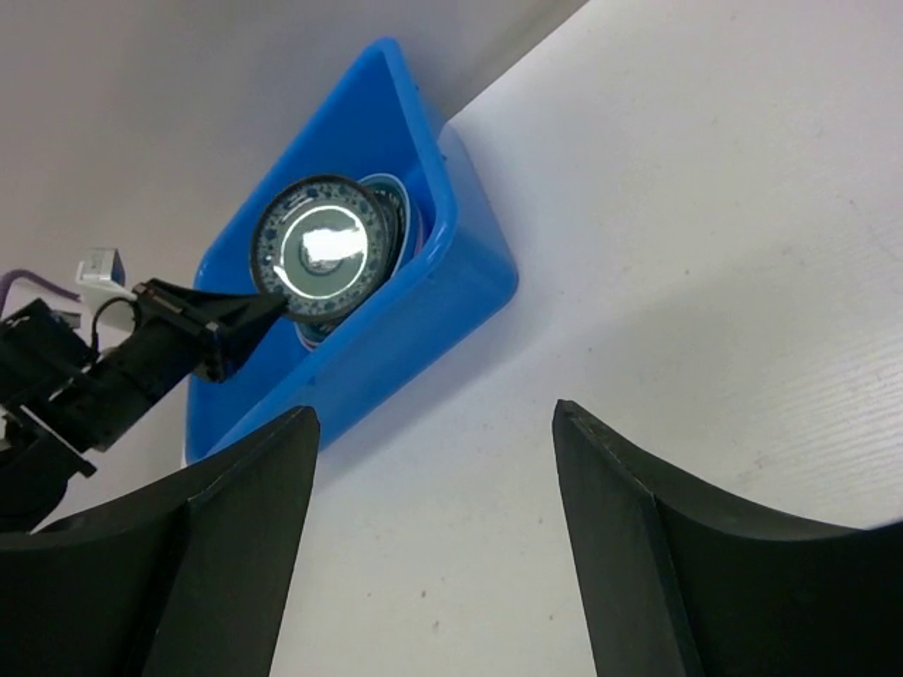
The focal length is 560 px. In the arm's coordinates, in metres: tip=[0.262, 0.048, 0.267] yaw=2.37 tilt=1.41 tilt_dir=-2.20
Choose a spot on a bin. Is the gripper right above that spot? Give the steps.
Bin: at (411, 302)
Going straight down, the gripper lands at: (750, 523)
Gap right in the image ~ -0.168 m
Gap up in the image ~ 0.170 m
Image right, in the arm's axes = (cos(yaw), sin(yaw)) = (cos(2.37), sin(2.37)) = (-0.717, 0.697)
Image up, in the arm's axes = (-sin(yaw), cos(yaw)) = (-0.697, -0.717)
Move = gap right * image right + gap up * image up = -0.168 * (-0.717, 0.697) + 0.170 * (-0.697, -0.717) = (0.002, -0.239) m
Goal = tip + move = (0.262, 0.048) + (0.002, -0.239) = (0.264, -0.191) m
Distance to move = sqrt(0.002**2 + (-0.239)**2) = 0.239 m
Lined up (within 0.02 m)? 0.239 >= 0.02, so no
